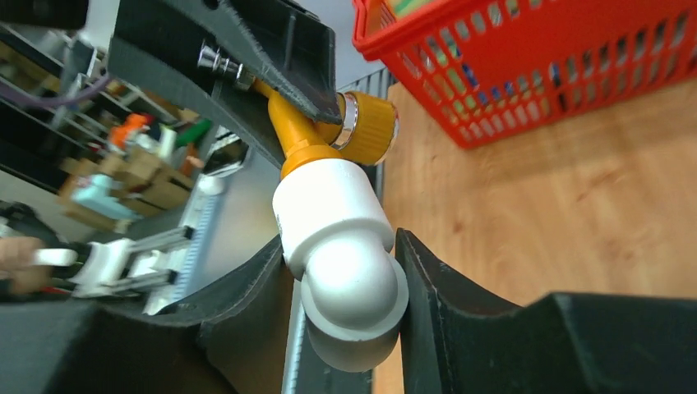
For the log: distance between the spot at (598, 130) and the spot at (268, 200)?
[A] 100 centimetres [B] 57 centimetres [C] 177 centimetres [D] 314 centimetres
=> B
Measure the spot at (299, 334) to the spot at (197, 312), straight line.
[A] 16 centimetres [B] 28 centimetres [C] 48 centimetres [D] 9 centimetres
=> C
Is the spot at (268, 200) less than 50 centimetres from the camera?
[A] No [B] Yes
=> A
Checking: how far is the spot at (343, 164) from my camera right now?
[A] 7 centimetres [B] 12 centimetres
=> B
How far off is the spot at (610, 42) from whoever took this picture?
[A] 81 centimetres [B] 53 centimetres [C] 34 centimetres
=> C
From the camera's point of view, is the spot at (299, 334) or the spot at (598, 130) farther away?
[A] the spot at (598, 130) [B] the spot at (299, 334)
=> B
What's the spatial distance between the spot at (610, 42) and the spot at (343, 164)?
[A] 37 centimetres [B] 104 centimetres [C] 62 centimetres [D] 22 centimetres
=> A
